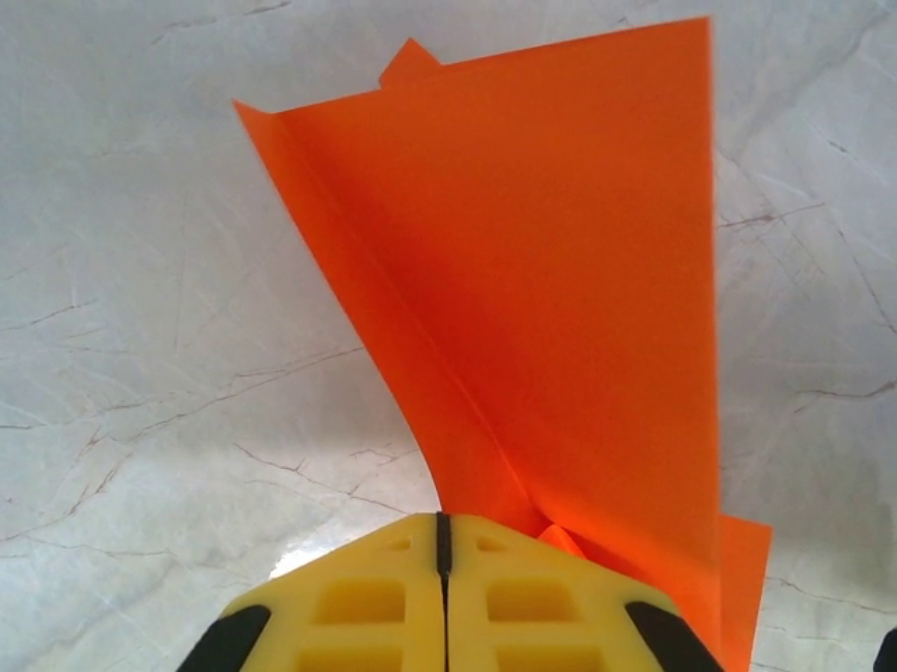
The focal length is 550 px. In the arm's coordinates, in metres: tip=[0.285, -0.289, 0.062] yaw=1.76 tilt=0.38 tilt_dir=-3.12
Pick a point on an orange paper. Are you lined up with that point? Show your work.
Orange paper: pixel (512, 332)
Spot straight below the gripper: (432, 467)
Error right in the picture ≈ 0.019 m
Error up in the picture ≈ 0.033 m
Picture right, in the arm's axes = (cos(yaw), sin(yaw)) = (cos(1.76), sin(1.76)) = (-0.188, 0.982)
Picture up, in the arm's axes = (-sin(yaw), cos(yaw)) = (-0.982, -0.188)
Move = error right * picture right + error up * picture up = 0.019 * (-0.188, 0.982) + 0.033 * (-0.982, -0.188) = (-0.036, 0.012) m
Goal = tip + move = (0.285, -0.289) + (-0.036, 0.012) = (0.249, -0.277) m
Distance to move = sqrt((-0.036)^2 + 0.012^2) = 0.038 m
Lined up (within 0.02 m)? 0.038 >= 0.02, so no
